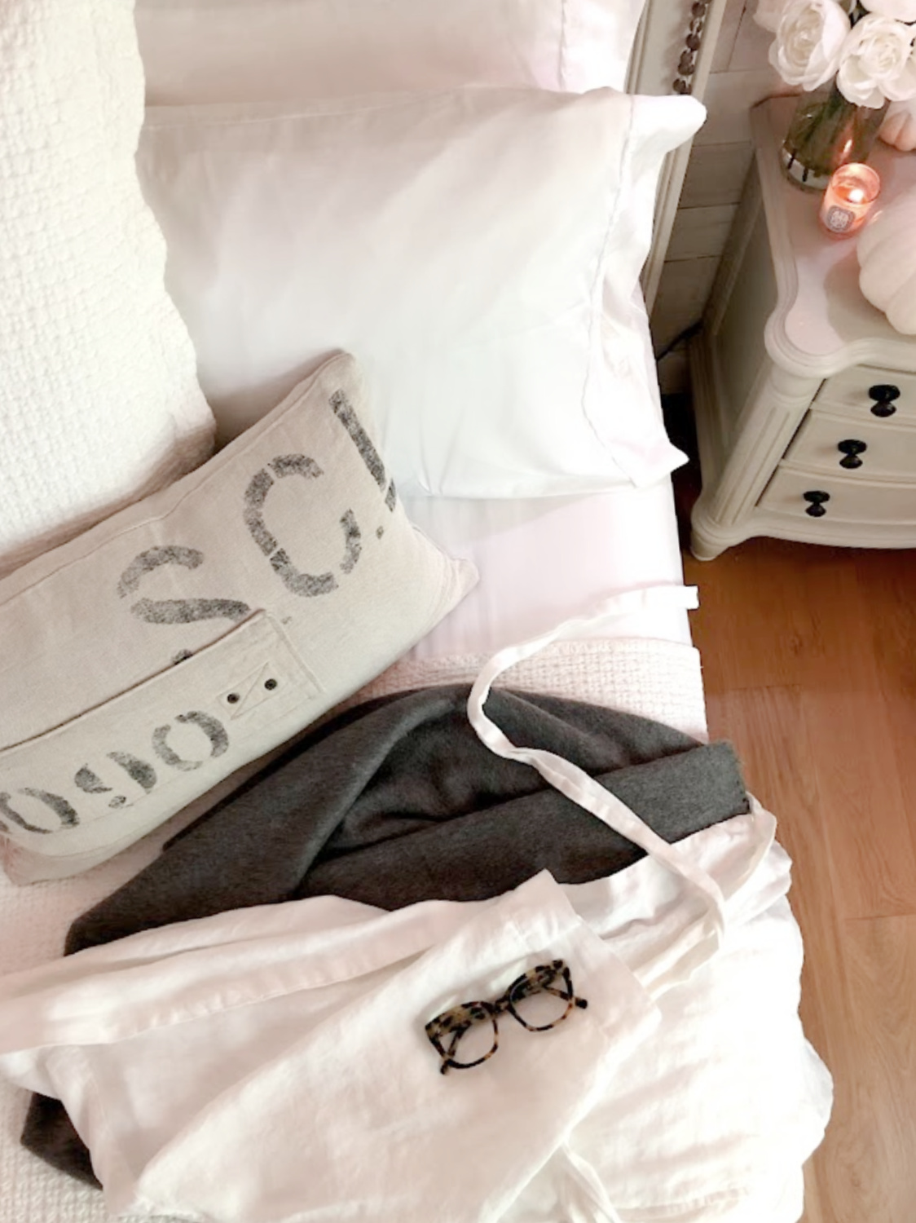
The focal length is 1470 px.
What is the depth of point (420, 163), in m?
1.291
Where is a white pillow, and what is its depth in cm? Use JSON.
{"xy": [432, 274], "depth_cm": 131.1}
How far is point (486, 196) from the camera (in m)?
1.295
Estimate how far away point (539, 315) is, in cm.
136.2
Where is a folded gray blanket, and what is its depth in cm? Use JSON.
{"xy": [413, 822], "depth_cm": 140.8}
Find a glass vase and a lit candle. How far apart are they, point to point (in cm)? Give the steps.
Glass vase: pixel (827, 137), depth ~ 164.2 cm
Lit candle: pixel (849, 198), depth ~ 163.4 cm
Offset across the image ~ 7.4 cm
Depth offset = 164.2 - 163.4 = 0.8 cm
Straight-line distance = sqrt(offset across the image**2 + depth offset**2) = sqrt(7.4**2 + 0.8**2) = 7.4 cm
